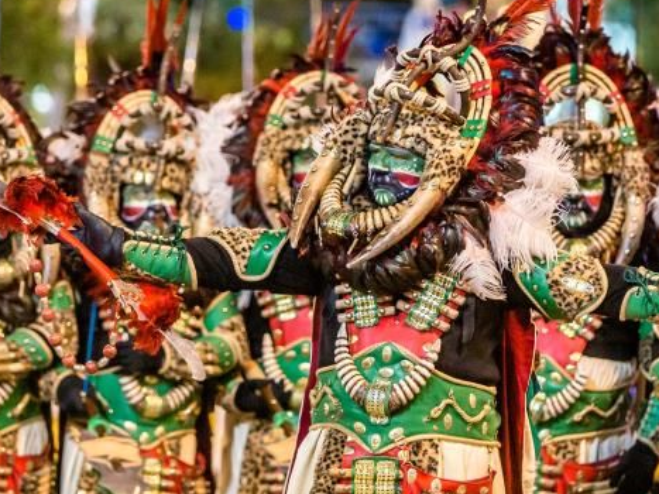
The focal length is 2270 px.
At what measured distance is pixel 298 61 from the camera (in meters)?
8.85

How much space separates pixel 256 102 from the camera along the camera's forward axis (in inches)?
345

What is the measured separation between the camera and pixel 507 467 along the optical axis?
672 cm

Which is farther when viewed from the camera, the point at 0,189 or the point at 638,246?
the point at 638,246

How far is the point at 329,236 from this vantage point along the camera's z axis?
258 inches

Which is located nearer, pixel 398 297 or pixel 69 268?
pixel 398 297

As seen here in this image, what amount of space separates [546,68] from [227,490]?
2.24 m

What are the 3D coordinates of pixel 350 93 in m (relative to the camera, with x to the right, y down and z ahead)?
(0.08, -0.59, 8.75)

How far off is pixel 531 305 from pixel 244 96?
2.59 metres

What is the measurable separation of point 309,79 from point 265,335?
1086 millimetres

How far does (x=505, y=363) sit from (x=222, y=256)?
90 cm

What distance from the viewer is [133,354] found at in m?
8.06

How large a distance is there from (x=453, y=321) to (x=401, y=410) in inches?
11.9

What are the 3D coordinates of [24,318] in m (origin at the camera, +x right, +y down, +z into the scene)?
(-1.09, 0.25, 8.15)

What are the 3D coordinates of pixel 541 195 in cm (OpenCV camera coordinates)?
(62, -15, 666)

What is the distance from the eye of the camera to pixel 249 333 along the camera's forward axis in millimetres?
8413

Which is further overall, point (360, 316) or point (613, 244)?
point (613, 244)

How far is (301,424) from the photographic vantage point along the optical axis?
6780 millimetres

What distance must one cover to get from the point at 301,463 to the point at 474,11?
1.41 m

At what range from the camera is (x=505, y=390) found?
22.1 ft

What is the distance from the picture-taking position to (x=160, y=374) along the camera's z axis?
26.5 ft
